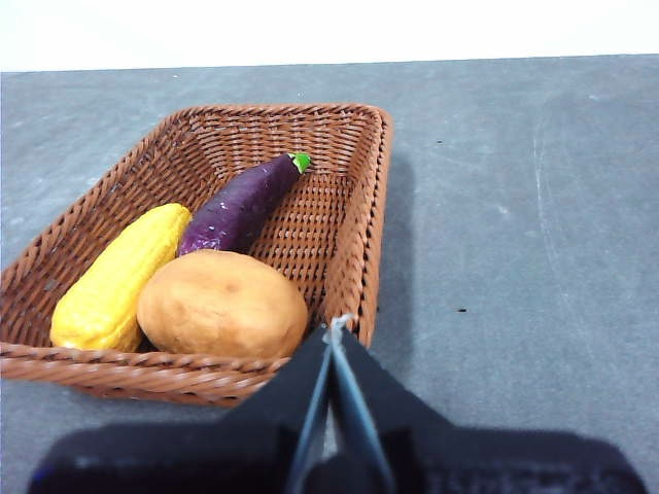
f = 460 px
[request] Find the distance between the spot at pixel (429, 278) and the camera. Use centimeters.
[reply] Approximately 31 cm.
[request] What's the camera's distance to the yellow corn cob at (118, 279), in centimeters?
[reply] 24 cm from the camera.
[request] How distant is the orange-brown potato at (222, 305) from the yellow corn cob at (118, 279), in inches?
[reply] Somewhere around 3 in.
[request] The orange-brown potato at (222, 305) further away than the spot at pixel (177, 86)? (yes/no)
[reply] no
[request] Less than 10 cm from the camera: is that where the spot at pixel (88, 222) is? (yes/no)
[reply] no
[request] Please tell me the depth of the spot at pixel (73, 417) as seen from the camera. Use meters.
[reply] Its depth is about 0.24 m.
